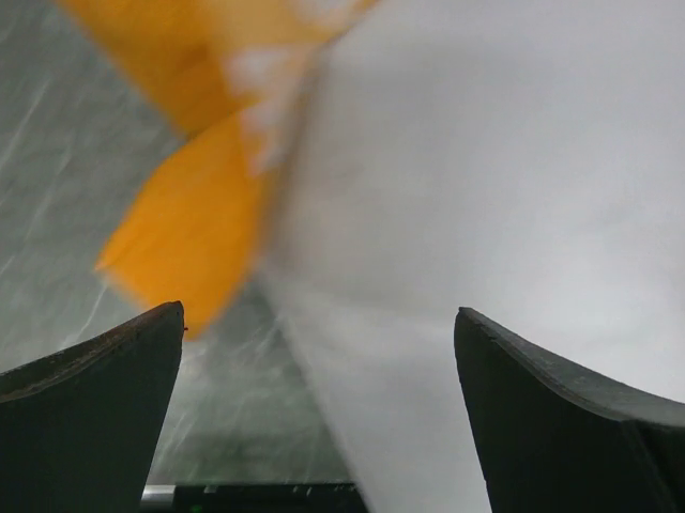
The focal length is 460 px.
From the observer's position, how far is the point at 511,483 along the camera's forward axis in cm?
10.1

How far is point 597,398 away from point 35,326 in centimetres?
38.8

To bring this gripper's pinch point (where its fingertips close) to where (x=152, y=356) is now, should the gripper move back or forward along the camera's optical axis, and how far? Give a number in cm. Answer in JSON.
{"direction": "back", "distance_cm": 2.6}

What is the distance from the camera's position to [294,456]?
406 mm

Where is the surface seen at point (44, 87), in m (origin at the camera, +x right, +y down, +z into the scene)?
(-0.216, -0.123, 0.330)

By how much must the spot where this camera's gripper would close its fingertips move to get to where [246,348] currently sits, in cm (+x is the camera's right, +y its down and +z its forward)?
(-7.2, 5.9, 23.6)

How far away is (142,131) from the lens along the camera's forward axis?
0.348m

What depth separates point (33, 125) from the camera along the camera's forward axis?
1.088 ft

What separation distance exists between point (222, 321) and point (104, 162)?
15.2cm

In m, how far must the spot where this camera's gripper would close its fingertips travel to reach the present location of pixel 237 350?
0.255

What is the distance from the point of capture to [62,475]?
0.271 feet

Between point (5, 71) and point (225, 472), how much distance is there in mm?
355

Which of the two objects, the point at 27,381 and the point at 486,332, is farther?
the point at 486,332

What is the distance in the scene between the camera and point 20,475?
0.236 feet

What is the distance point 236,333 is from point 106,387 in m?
0.288

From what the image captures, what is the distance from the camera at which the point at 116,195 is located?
0.349 metres

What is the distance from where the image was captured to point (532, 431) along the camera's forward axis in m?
0.090

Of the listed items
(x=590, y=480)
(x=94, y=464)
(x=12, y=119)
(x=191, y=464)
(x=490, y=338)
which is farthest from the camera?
(x=191, y=464)

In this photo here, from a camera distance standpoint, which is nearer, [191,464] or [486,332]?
[486,332]

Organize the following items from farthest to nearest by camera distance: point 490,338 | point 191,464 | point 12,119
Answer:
point 191,464, point 12,119, point 490,338

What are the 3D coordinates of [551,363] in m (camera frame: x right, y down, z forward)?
(0.044, 0.022, 0.096)

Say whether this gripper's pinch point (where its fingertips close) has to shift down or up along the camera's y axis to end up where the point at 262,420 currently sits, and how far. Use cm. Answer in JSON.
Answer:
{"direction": "down", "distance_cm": 12.3}

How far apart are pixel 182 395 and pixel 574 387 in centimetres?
35.4

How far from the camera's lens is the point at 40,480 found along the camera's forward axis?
76 millimetres

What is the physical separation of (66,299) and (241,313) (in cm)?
13.3

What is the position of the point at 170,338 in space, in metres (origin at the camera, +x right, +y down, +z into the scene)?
(-0.051, 0.025, 0.137)

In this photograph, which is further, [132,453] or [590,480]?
[132,453]
